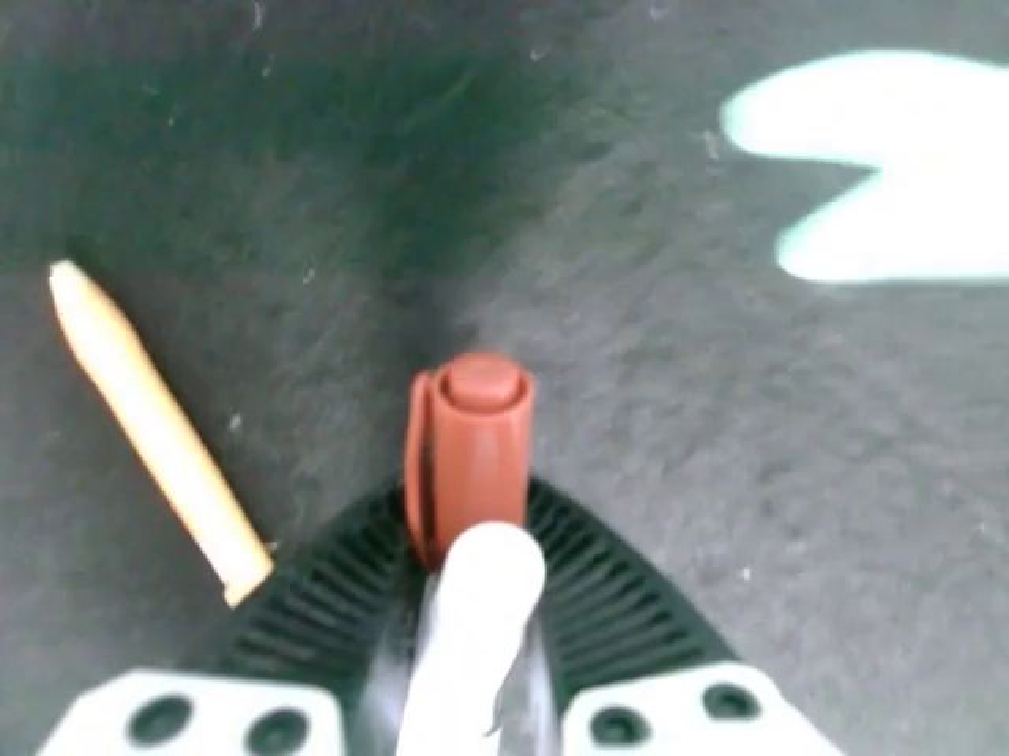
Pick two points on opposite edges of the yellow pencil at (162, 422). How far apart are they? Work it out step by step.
True size ~ 1.4 cm
Edges: (131, 442), (183, 410)
Apparent size = sqrt((183 - 131)**2 + (442 - 410)**2) = 61 px
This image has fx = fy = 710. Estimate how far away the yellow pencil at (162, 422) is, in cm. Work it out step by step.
Distance from the camera = focal length * true size / apparent size = 710 * 1.4 / 61 = 16.3 cm
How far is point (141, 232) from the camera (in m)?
0.161
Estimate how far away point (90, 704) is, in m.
0.073
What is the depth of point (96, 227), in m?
0.160
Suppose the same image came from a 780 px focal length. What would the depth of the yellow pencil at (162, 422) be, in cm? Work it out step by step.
Distance from the camera = focal length * true size / apparent size = 780 * 1.4 / 61 = 17.9 cm
